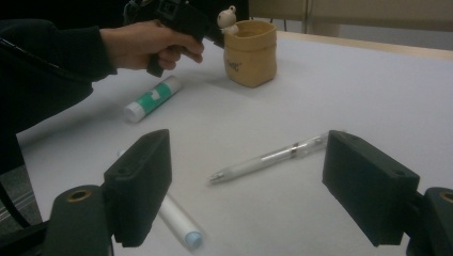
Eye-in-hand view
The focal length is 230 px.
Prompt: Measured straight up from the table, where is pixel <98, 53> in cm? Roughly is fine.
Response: Approx. 9 cm.

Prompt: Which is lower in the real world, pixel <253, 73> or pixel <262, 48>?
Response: Pixel <253, 73>.

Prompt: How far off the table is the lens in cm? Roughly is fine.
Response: Approx. 17 cm.

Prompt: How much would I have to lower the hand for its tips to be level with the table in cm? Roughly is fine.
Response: Approx. 10 cm.

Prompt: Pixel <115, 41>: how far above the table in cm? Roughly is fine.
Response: Approx. 10 cm.

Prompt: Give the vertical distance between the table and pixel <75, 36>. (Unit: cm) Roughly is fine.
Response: Approx. 11 cm.

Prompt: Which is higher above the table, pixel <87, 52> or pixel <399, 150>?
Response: Pixel <87, 52>.

